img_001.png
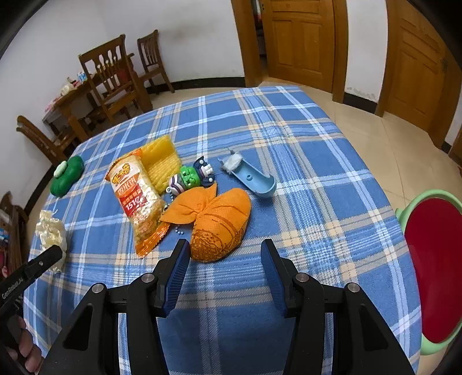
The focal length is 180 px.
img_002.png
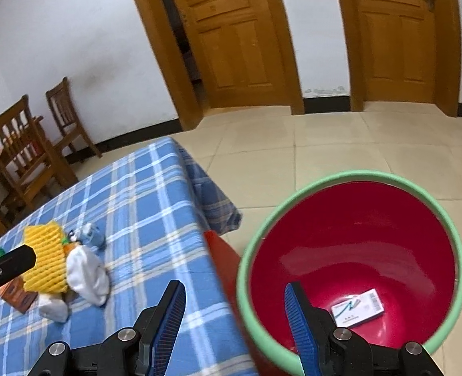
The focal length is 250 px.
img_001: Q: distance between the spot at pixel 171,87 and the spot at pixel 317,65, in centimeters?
171.9 cm.
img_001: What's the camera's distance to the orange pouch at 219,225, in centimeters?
11.7 cm.
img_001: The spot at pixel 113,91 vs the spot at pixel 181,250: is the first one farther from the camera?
Yep.
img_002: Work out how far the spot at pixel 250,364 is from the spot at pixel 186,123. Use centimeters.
200.4 cm.
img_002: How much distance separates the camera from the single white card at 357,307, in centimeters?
35.3 cm.
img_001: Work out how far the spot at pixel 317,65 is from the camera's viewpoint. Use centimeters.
122.4 cm.
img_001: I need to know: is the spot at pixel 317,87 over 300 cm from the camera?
Nope.
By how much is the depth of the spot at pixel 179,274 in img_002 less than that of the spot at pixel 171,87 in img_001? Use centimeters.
163.7 cm.
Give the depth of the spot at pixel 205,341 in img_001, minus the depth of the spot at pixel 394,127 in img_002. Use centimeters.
-124.1 cm.
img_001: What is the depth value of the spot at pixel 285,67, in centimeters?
148.7 cm.
